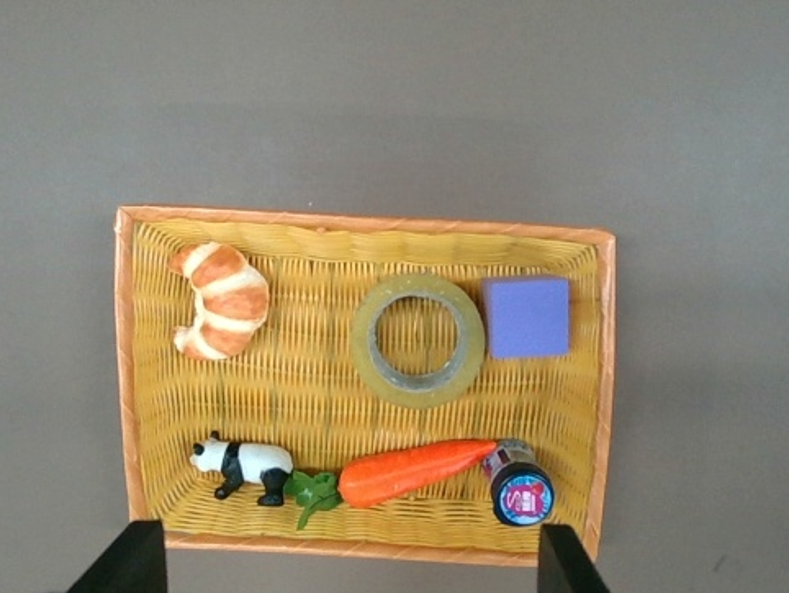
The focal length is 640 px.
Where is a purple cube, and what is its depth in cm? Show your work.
Position in the image: (526, 307)
Endpoints: (484, 318), (568, 315)
Size in pixels = sqrt((568 - 484)^2 + (318 - 315)^2) = 84 px
Real size ≈ 6.5 cm
Depth = focal length * real size / size in pixels = 640 * 6.5 / 84 = 49.5 cm
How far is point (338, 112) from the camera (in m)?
0.55
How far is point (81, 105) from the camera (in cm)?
54.5
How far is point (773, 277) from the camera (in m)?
0.56
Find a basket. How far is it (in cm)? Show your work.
Position in the image: (293, 392)
Endpoints: (121, 374), (611, 399)
Size in pixels = sqrt((611 - 121)^2 + (399 - 374)^2) = 491 px
Real size ≈ 39.5 cm
Depth = focal length * real size / size in pixels = 640 * 39.5 / 491 = 51.5 cm
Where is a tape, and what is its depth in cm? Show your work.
Position in the image: (431, 389)
Endpoints: (351, 340), (485, 340)
Size in pixels = 485 - 351 = 134 px
Real size ≈ 10.9 cm
Depth = focal length * real size / size in pixels = 640 * 10.9 / 134 = 52.1 cm
